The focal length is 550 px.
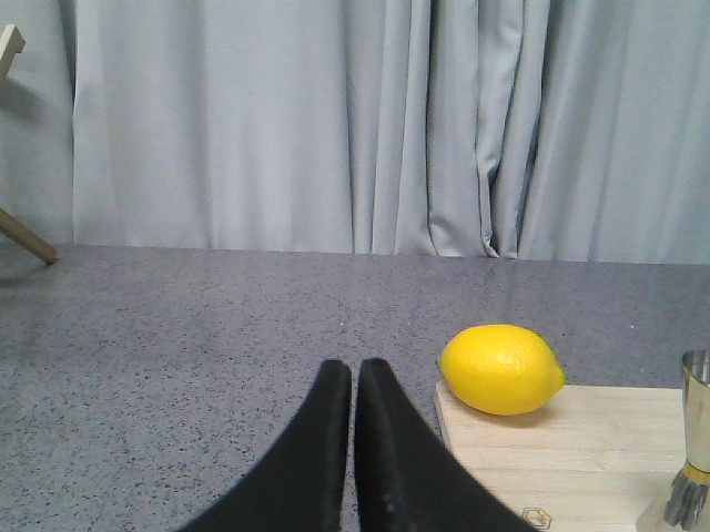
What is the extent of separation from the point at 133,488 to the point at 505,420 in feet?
0.869

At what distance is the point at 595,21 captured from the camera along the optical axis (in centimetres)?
66.4

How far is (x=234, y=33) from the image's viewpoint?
0.672 metres

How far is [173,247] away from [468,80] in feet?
1.462

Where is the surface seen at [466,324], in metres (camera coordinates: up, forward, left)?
(-0.087, 0.592, -0.120)

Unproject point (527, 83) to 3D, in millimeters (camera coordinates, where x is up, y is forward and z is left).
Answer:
(196, 675, -211)

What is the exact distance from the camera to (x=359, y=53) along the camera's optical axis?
0.696m

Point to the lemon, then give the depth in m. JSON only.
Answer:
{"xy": [499, 367], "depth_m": 0.391}

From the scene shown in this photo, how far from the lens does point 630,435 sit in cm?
40.8

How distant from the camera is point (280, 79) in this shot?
2.250ft

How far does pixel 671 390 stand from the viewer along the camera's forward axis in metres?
0.464

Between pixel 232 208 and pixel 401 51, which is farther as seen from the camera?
pixel 232 208

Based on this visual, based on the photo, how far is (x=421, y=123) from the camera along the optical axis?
2.290 feet

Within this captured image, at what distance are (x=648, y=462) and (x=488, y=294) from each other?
0.299m

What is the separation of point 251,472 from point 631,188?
31.66 inches

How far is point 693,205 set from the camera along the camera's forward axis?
76.1 centimetres

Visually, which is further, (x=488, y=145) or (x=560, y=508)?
(x=488, y=145)

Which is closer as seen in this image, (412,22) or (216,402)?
(216,402)
